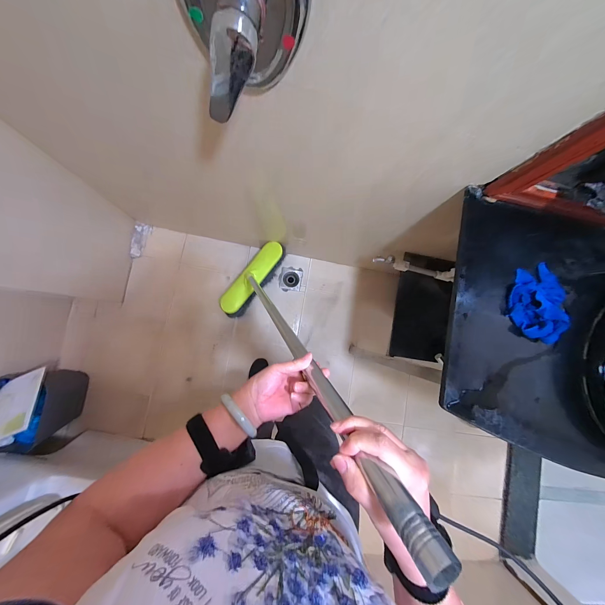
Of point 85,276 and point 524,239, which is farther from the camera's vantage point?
point 85,276

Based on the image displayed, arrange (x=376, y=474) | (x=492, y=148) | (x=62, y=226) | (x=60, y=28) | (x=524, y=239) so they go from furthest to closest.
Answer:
(x=62, y=226), (x=60, y=28), (x=492, y=148), (x=524, y=239), (x=376, y=474)

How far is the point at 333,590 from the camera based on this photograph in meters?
0.188

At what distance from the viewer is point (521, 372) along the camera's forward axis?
523 millimetres

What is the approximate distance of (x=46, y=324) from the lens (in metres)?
1.059

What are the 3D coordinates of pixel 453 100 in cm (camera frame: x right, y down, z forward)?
(40.8, -54.7, 69.3)

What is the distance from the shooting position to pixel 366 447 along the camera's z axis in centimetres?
22.7

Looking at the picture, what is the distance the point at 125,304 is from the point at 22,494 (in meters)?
0.751

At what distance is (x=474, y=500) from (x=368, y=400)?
0.718 metres

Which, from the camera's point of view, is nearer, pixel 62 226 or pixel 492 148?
pixel 492 148

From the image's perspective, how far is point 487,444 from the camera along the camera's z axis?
1316 mm

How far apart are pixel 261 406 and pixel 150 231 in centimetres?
120.7

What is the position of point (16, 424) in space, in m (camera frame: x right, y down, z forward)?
(-0.878, 0.375, 0.787)

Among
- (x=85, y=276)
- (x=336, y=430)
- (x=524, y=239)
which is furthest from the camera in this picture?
(x=85, y=276)

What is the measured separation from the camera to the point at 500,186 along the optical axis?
49.8 cm

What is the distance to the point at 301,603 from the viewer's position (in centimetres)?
16.9

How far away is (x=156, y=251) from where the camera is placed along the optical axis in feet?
4.012

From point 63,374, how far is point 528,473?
2161 mm

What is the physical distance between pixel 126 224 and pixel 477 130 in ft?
4.486

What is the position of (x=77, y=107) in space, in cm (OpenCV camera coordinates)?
(-76.8, -66.6, 87.7)

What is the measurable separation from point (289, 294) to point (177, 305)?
0.548 meters

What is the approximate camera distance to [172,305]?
4.081 ft

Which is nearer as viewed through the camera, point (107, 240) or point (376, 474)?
point (376, 474)
